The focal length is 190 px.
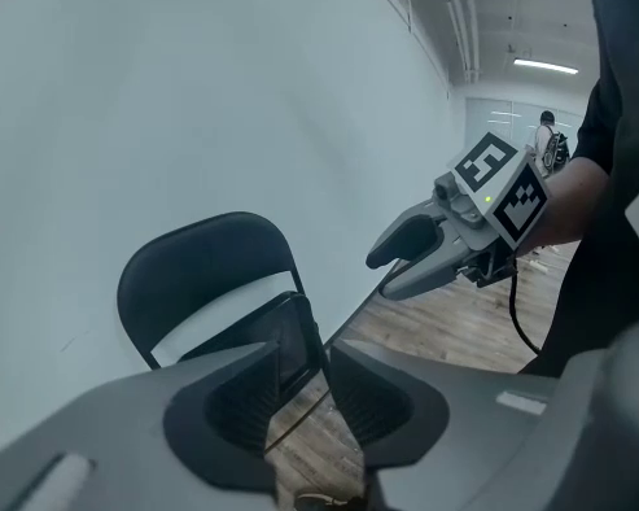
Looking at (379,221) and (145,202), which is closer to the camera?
(145,202)

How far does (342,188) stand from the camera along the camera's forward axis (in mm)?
808

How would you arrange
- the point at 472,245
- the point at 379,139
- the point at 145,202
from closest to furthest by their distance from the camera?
the point at 472,245 < the point at 145,202 < the point at 379,139

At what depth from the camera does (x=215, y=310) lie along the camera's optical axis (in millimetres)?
503

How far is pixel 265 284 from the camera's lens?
61.7cm

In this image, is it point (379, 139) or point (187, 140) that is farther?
point (379, 139)

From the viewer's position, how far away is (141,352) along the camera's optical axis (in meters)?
0.30

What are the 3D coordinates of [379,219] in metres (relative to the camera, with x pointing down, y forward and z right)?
(-0.215, 1.163, 0.364)

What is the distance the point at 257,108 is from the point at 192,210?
319 mm

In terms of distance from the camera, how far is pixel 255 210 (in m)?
0.52

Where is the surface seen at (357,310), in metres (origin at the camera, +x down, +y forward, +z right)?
(0.353, 1.231, 0.242)

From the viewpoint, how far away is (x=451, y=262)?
180 millimetres

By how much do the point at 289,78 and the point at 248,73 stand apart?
14.3 cm

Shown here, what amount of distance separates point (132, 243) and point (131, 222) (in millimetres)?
45

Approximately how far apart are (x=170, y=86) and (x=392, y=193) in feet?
4.06

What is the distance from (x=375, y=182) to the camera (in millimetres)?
1018

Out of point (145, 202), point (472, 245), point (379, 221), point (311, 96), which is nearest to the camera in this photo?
point (472, 245)

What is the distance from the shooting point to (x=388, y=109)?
3.060ft

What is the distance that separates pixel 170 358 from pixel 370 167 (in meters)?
1.12

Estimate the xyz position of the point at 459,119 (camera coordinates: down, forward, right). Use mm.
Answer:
(-2636, 2983, 2837)

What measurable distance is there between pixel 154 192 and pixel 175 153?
0.319 ft

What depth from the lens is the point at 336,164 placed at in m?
0.73

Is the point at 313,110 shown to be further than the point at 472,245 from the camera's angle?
Yes
